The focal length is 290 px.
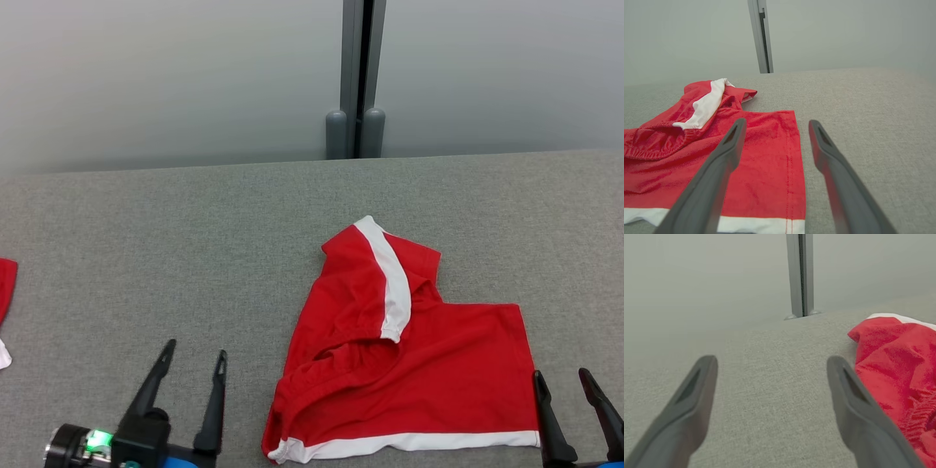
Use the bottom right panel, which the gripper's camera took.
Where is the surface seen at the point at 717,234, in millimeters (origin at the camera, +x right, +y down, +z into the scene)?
(-138, -261, 628)

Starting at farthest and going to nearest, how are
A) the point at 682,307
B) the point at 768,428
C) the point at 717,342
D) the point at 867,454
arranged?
the point at 682,307, the point at 717,342, the point at 768,428, the point at 867,454

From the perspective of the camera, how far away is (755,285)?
27.74 inches

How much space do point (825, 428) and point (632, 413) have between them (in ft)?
0.63

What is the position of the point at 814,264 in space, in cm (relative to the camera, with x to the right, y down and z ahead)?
(9.0, -21.8, 71.5)

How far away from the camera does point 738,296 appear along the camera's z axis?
0.71m

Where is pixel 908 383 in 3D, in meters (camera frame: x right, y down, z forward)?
(0.115, 0.030, 0.254)

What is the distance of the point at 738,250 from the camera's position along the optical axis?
0.66 m

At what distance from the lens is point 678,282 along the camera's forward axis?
659mm

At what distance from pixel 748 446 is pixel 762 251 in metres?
0.54

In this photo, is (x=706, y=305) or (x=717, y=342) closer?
(x=717, y=342)

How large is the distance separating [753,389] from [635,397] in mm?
132

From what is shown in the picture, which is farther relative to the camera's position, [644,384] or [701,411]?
[644,384]

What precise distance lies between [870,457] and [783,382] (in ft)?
0.76

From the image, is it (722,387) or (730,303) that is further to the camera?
(730,303)

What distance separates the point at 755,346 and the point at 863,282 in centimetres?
49.8

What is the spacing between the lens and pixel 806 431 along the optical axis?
0.24 meters

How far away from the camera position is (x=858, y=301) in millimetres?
791

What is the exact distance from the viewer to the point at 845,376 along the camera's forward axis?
9.4cm

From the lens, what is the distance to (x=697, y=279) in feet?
2.18

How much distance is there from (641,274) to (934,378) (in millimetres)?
621

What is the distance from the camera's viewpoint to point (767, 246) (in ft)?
2.18

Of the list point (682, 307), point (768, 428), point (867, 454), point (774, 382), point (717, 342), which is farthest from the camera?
point (682, 307)
